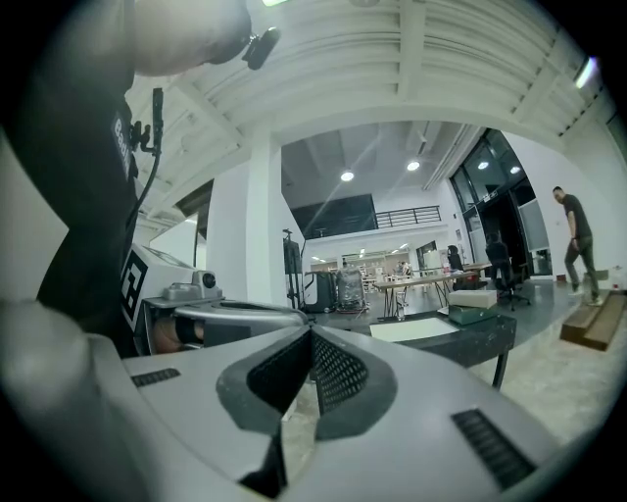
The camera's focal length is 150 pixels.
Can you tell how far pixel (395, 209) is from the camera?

~608 cm

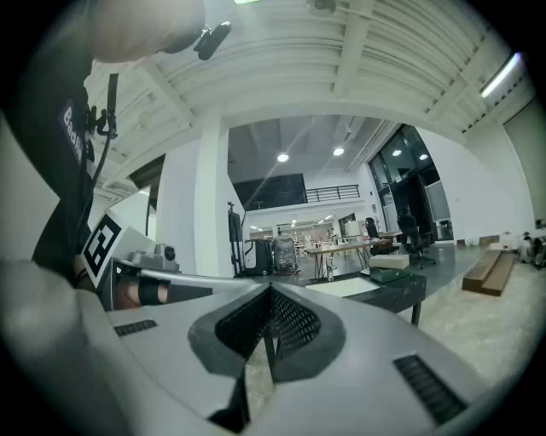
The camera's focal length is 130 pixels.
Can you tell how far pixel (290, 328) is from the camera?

~8 cm

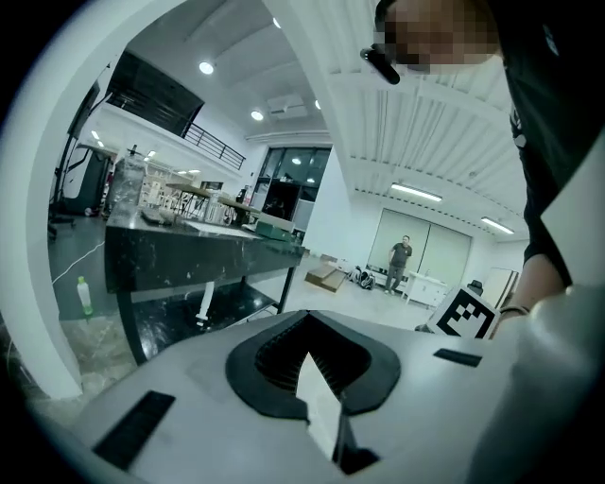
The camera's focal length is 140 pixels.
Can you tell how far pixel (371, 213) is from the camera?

~446 cm

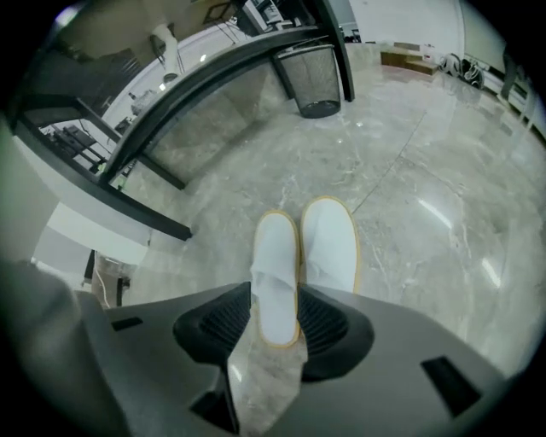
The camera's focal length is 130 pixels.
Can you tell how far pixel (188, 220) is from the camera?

~50 cm

